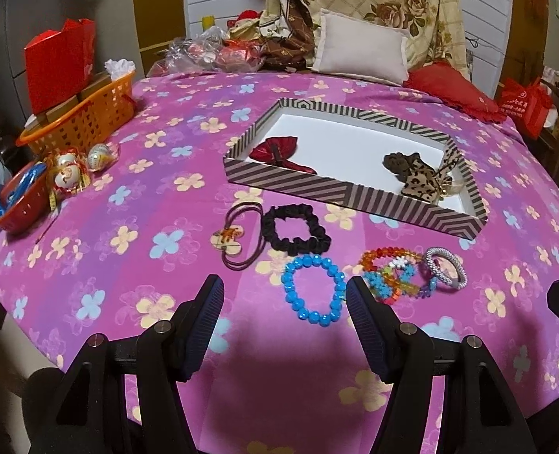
> What depth would a depth sensor at the camera report for the point at (x=82, y=168)?
12.3 inches.
> What depth would a depth sensor at the camera report for the point at (x=410, y=42)?
30.1 inches.
> What depth would a depth sensor at the camera report for the point at (x=480, y=239)?
9.3 inches.
> What depth would a depth sensor at the camera report for the point at (x=187, y=61)?
27.8 inches.
> What depth would a depth sensor at the camera report for the point at (x=150, y=304)?
7.6 inches.
> What depth would a depth sensor at the camera report for the point at (x=99, y=118)?
15.0 inches.
